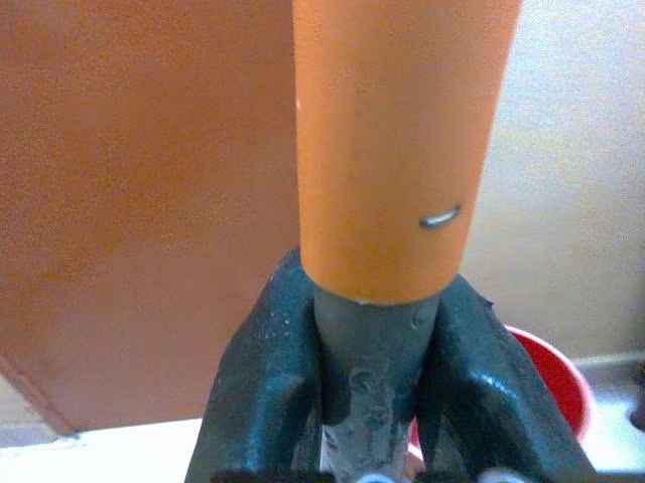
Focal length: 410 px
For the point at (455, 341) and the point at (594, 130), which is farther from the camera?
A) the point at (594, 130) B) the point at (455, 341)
A) the point at (594, 130)
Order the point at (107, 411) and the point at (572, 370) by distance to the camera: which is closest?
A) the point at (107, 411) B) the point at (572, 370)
B) the point at (572, 370)
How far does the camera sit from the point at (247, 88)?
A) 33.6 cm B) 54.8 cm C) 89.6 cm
B) 54.8 cm
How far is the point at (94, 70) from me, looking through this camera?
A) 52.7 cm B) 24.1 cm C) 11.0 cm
A) 52.7 cm
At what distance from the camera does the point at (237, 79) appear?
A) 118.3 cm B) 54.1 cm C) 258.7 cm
B) 54.1 cm
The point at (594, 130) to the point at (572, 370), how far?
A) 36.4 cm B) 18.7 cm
A) 36.4 cm
